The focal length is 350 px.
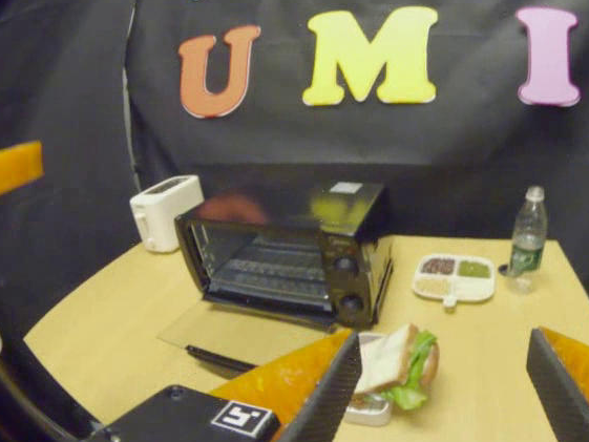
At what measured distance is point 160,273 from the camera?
820 millimetres

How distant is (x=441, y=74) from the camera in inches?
26.90

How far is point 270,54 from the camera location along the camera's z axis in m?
0.850

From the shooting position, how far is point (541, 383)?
9.5 centimetres

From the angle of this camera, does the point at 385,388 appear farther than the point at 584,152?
No

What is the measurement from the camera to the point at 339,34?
2.486 ft

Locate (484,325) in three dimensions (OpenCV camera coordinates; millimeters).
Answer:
(285, 199, 453)

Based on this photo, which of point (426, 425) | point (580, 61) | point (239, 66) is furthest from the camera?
point (239, 66)

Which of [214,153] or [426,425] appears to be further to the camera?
[214,153]

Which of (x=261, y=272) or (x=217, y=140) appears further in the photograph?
(x=217, y=140)

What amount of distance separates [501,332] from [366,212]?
30.4cm

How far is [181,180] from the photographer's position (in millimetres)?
1019

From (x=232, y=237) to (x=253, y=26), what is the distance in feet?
2.211

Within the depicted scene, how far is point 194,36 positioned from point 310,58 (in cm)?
47.7

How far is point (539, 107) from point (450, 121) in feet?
0.734

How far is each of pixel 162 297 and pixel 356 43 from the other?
2.708ft

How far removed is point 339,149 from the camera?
87.0 cm

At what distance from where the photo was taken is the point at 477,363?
386 mm

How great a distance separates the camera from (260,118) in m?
0.935

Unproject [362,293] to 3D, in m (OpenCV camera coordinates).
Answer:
(0.094, 0.120, 0.477)

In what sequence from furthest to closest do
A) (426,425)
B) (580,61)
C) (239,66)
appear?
1. (239,66)
2. (580,61)
3. (426,425)

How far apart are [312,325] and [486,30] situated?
818mm

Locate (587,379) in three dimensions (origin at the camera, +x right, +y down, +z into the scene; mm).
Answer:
(90, 67, 70)
